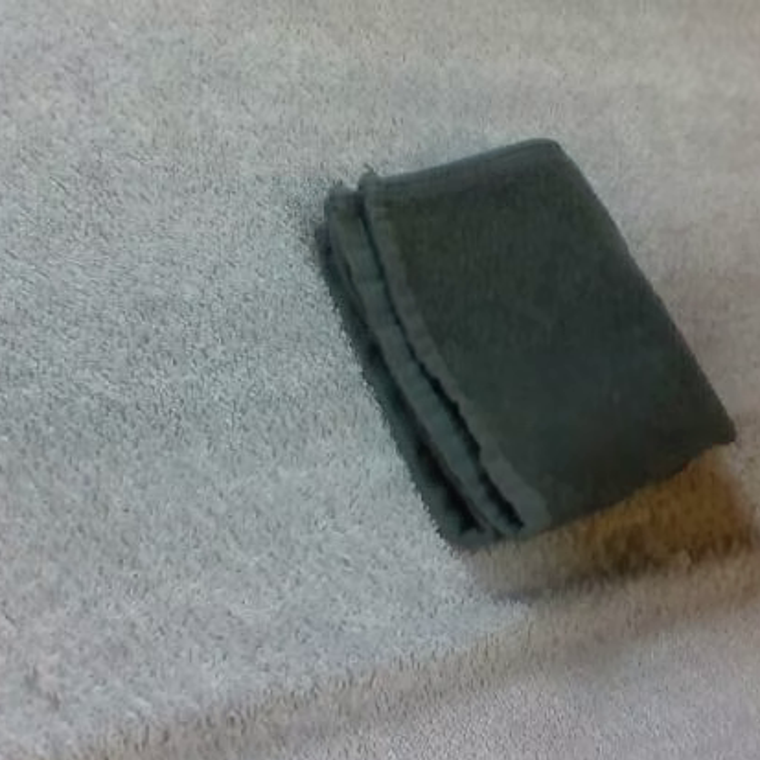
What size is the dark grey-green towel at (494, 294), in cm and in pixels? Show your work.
True span ≈ 14.0 cm
Endpoints: (432, 170), (600, 506)
Span in the image = √((600 − 432)² + (506 − 170)²) = 376 px
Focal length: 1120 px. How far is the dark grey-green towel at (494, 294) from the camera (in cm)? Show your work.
Depth = focal length × true span / span in the image = 1120 × 14.0 / 376 = 41.7 cm
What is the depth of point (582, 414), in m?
0.428
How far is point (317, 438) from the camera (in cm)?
37.1
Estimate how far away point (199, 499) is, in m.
0.341
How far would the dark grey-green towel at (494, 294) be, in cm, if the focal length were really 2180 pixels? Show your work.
Depth = focal length × true span / span in the image = 2180 × 14.0 / 376 = 81.2 cm
